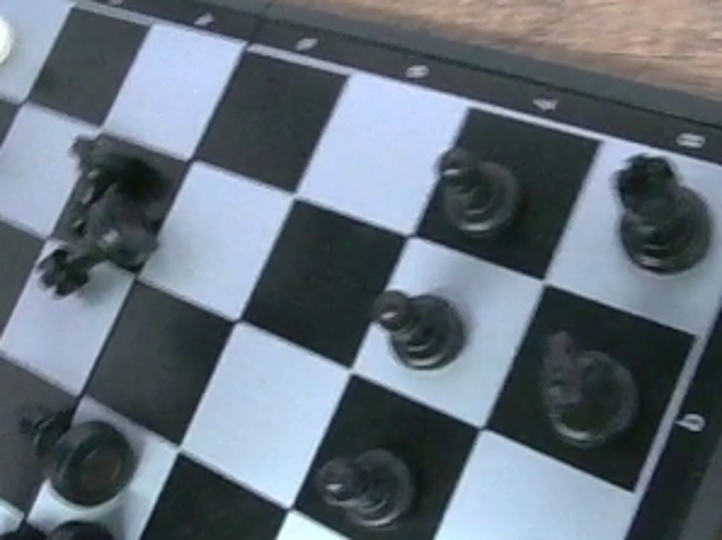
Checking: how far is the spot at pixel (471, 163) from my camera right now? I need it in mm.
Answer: About 179 mm
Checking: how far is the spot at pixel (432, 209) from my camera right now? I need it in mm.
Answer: About 205 mm
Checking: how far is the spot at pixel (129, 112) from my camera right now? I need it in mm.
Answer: About 249 mm
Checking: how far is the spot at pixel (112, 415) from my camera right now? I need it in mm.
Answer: About 223 mm
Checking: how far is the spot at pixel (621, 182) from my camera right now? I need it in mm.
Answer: About 162 mm
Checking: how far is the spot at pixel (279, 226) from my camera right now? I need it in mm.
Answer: About 219 mm
